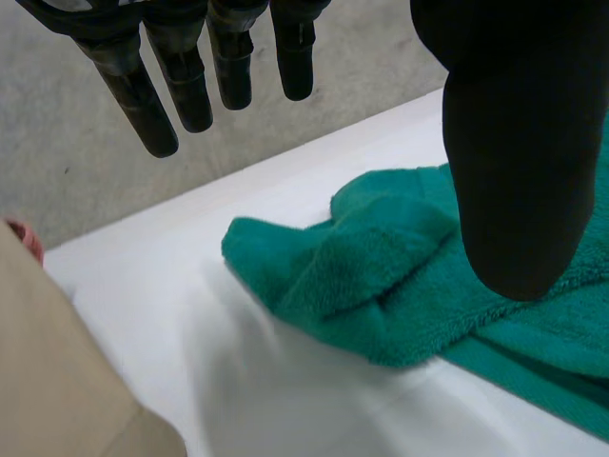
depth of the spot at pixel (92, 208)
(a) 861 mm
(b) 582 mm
(b)
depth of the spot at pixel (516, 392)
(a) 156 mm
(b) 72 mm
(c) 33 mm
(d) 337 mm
(a)
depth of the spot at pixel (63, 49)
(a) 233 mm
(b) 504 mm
(b)
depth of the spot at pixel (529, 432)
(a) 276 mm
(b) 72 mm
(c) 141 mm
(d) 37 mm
(c)
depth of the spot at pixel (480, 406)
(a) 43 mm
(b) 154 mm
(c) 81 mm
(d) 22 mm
(b)
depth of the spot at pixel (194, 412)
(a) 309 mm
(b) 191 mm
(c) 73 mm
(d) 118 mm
(b)
